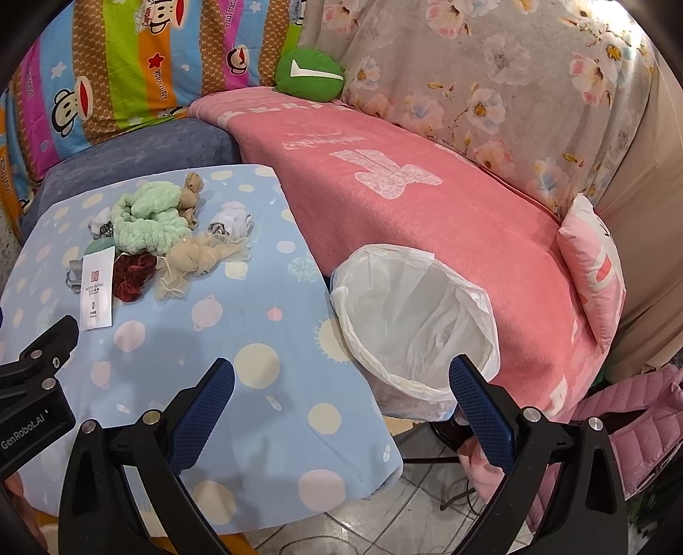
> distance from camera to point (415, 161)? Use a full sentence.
The distance from the camera to point (415, 161) is 698 millimeters.
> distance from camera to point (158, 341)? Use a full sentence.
The distance from the camera to point (158, 341) is 251 millimeters.
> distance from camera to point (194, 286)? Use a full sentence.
The distance from the camera to point (194, 286) is 313 millimeters.
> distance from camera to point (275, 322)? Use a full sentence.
The distance from the camera to point (275, 322) is 311 millimeters.
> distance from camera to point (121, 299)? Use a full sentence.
The distance from the camera to point (121, 299) is 257 millimeters.
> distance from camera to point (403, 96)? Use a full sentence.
The distance from the camera to point (403, 96) is 904 millimeters.
